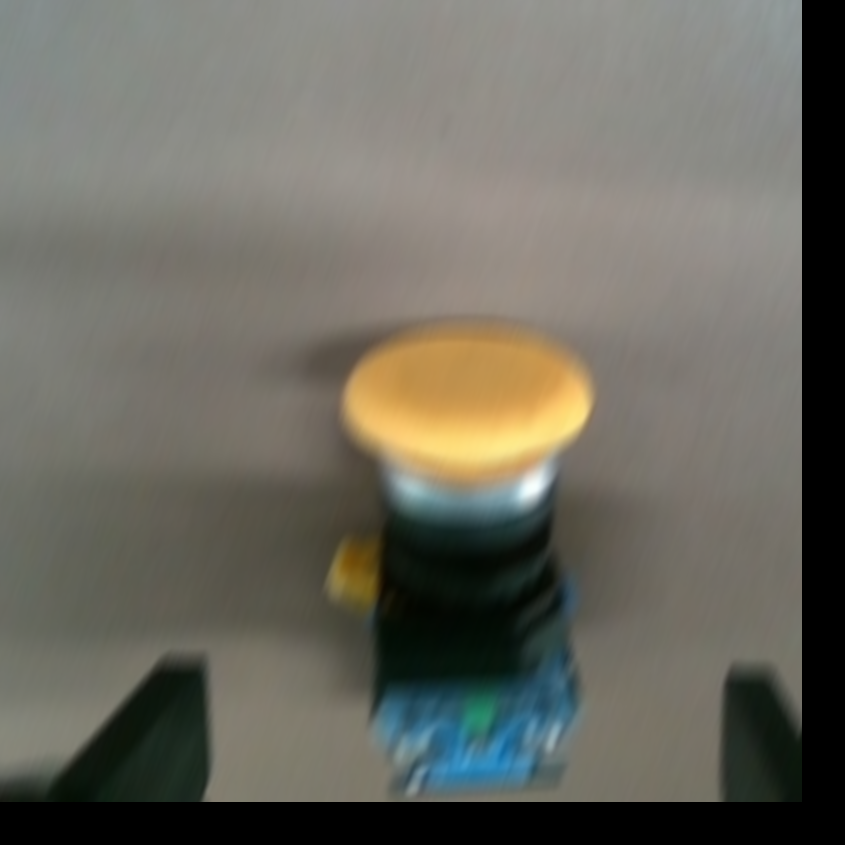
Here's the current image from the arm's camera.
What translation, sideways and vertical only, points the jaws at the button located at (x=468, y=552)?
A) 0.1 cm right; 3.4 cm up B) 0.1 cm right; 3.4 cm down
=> A) 0.1 cm right; 3.4 cm up
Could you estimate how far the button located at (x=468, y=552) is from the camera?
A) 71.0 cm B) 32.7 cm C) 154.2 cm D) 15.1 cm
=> D) 15.1 cm
